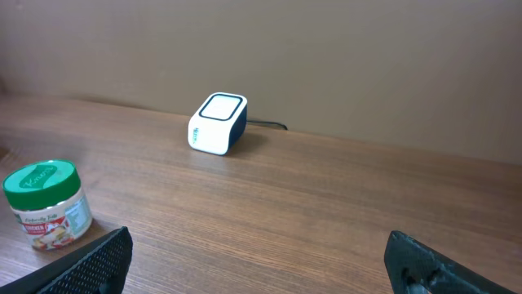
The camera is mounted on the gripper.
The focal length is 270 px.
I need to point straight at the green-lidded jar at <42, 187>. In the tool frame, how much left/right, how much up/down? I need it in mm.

left: 224 mm / down: 80 mm

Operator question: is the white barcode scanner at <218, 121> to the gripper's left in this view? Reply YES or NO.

YES

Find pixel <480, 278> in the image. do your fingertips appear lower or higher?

higher

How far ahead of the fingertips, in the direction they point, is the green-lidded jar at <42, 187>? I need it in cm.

about 15.5 cm

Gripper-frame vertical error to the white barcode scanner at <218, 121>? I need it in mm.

down: 95 mm

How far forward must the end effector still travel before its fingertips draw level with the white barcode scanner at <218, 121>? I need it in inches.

about 15.9 in

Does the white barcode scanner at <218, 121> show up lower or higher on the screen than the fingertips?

higher

